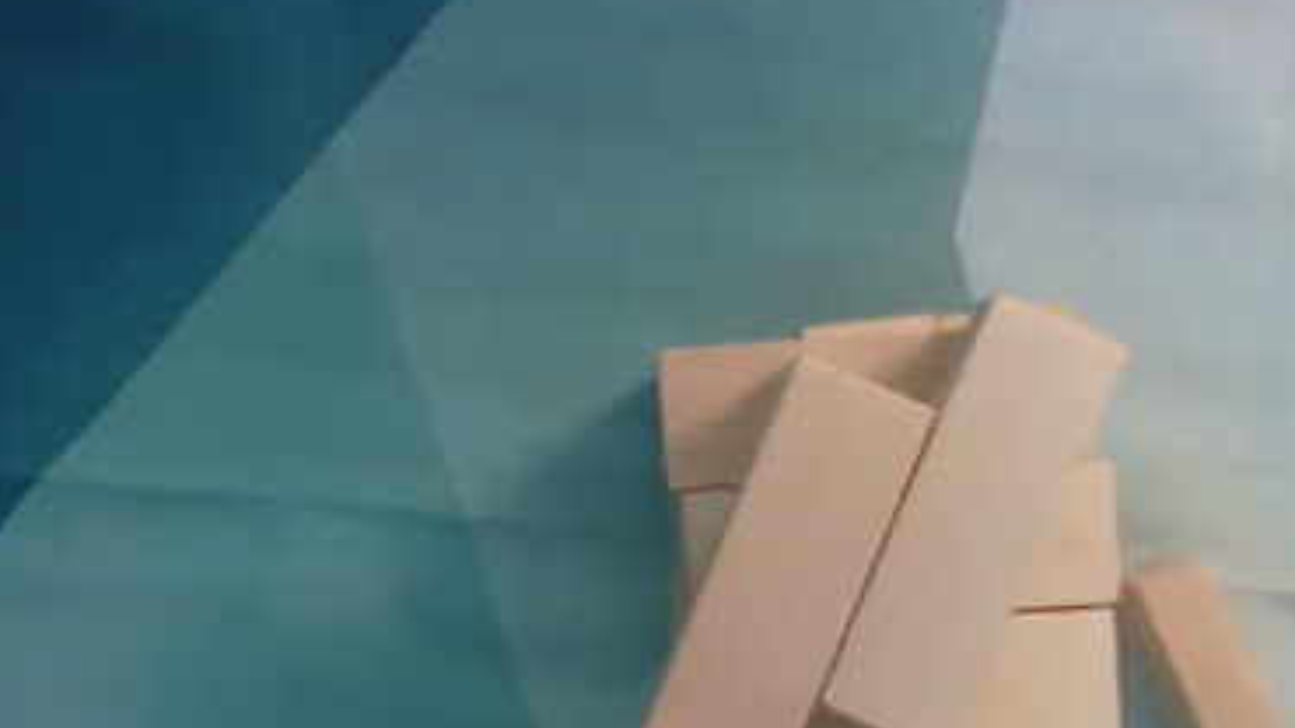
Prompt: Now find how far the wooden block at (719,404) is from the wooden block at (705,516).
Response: The distance is about 2.0 centimeters.

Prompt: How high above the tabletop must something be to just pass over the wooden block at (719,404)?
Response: Its top is 7.3 centimeters up.

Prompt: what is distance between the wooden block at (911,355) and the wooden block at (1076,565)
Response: About 4.7 centimeters.

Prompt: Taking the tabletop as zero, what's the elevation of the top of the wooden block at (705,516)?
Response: It reaches 7.4 centimeters.

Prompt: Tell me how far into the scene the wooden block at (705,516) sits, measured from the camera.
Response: Approximately 27.7 centimeters.

